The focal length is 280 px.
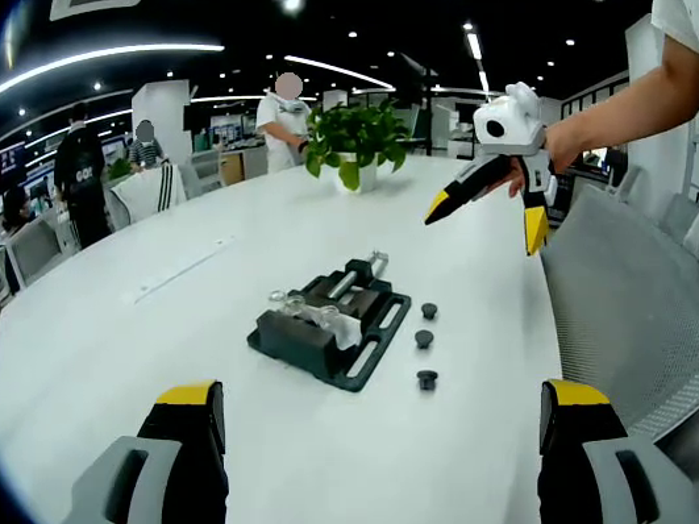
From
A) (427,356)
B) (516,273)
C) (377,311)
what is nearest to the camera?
(427,356)

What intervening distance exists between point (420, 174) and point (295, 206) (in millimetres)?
668

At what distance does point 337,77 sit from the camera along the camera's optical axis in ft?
16.11

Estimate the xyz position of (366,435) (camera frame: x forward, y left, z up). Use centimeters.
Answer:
(19.2, -1.1, -13.8)

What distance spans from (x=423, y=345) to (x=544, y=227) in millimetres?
184

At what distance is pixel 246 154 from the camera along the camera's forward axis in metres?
4.35

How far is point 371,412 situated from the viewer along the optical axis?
0.21 metres

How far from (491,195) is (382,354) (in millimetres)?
800

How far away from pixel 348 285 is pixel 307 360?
0.11m

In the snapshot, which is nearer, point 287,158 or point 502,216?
point 502,216

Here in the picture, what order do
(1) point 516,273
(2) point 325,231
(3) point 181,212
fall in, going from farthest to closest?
(3) point 181,212 → (2) point 325,231 → (1) point 516,273

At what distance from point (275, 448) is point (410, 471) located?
0.346 feet

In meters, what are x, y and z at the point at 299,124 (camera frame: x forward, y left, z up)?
(1.535, 0.318, 0.835)

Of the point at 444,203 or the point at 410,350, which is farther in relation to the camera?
the point at 444,203

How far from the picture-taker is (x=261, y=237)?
23.13 inches

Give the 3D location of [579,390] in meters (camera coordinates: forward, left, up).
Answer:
(0.069, -0.086, -0.048)

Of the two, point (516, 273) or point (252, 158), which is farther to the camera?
point (252, 158)

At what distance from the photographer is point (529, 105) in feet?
0.77

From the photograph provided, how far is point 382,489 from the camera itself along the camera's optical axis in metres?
0.15

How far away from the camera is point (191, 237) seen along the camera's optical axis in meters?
0.62

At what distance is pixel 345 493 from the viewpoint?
0.15 m

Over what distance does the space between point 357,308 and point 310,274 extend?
187 millimetres

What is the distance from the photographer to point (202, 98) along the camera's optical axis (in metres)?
4.33
